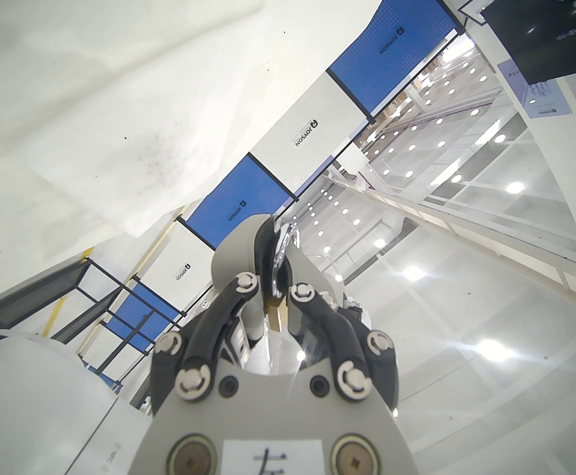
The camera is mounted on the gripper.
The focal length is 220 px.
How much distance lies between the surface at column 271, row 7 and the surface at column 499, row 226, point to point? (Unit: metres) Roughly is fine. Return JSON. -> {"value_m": 8.4}
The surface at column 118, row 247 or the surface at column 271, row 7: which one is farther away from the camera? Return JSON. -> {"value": "surface at column 118, row 247"}
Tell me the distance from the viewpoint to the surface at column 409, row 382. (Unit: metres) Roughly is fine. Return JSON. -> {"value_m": 6.6}
